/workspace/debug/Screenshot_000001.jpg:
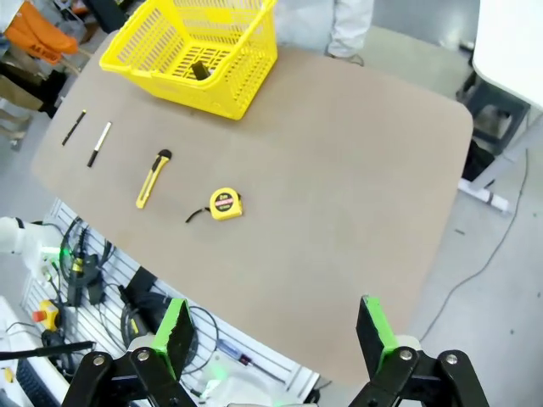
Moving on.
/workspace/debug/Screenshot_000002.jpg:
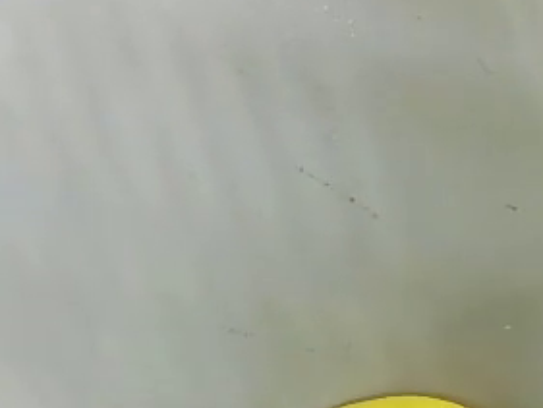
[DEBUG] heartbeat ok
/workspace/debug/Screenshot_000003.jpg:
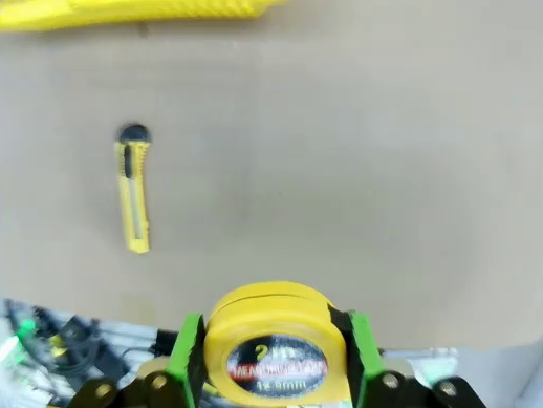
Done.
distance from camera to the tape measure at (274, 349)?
0.121 m
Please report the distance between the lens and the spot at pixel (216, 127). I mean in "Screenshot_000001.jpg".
0.656 m
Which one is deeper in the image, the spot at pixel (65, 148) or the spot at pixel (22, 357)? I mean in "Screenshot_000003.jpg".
the spot at pixel (22, 357)
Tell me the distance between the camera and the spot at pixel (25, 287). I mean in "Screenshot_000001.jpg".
0.908 m
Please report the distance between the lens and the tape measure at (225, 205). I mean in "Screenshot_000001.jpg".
0.581 m
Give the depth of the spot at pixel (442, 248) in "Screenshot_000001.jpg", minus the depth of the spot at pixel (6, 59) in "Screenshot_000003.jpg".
0.946 m
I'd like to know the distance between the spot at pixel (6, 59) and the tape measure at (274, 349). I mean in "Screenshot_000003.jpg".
0.482 m
